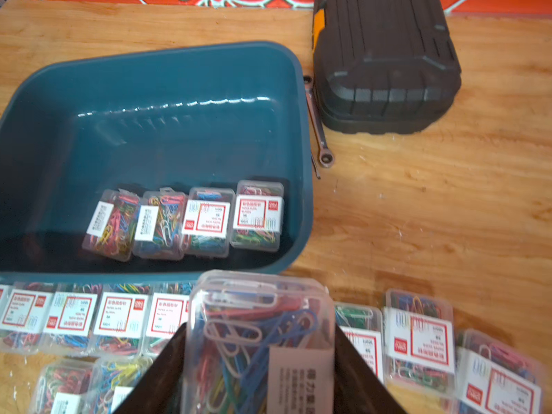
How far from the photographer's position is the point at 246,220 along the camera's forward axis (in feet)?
0.792

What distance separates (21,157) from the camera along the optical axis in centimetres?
26.8

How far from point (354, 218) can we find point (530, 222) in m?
0.174

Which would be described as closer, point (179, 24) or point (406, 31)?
point (406, 31)

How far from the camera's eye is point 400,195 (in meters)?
0.275

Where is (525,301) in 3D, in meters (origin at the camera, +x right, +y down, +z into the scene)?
(0.232, 0.082, 0.237)

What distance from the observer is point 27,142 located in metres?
0.274

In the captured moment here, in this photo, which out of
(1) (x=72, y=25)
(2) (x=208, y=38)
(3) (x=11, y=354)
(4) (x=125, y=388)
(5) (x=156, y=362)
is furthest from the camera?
(1) (x=72, y=25)

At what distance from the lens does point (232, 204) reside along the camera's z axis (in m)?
0.253

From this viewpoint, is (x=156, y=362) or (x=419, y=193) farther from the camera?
(x=419, y=193)

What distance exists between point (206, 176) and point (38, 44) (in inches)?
18.10

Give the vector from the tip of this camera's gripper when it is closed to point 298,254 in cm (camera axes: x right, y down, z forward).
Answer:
(2.3, -1.4, 9.0)

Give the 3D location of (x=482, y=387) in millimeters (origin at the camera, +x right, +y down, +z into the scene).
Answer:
(158, 129, 194)

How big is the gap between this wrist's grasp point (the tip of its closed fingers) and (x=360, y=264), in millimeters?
182

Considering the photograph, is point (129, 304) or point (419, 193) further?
point (419, 193)

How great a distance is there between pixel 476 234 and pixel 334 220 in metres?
0.143

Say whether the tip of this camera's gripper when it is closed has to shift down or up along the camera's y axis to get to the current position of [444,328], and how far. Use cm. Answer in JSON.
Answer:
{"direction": "down", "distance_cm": 4.7}

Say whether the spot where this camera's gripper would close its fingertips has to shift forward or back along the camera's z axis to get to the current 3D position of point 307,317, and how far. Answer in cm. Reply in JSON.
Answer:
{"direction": "back", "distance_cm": 2.4}

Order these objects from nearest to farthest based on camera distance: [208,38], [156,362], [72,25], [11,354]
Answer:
[156,362], [11,354], [208,38], [72,25]

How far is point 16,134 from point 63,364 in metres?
0.260

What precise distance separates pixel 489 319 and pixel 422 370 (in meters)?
0.089

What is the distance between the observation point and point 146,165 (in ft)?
0.985

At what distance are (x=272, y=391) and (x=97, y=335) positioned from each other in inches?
9.46

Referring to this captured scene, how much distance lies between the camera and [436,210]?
268 mm

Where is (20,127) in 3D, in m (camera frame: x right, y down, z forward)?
(-0.322, -0.094, 0.266)

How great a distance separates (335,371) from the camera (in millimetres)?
71

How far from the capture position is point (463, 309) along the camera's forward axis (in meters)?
0.236
